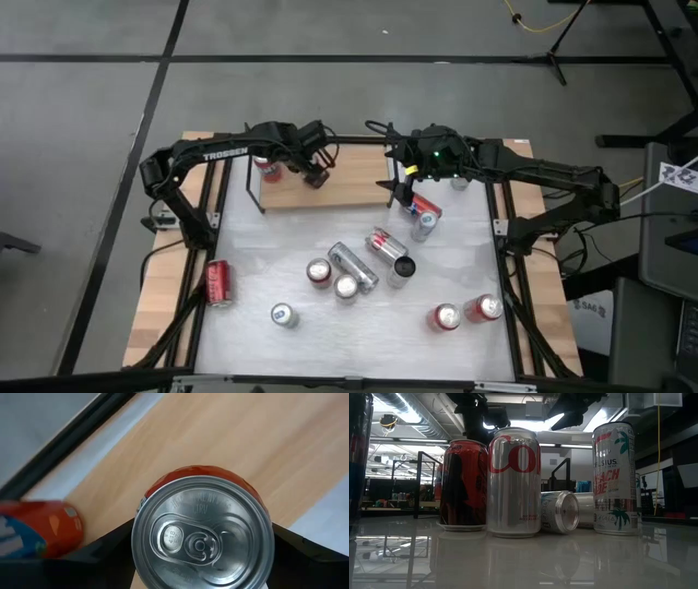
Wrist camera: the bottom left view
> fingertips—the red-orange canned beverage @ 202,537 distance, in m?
The red-orange canned beverage @ 202,537 is 0.035m away.
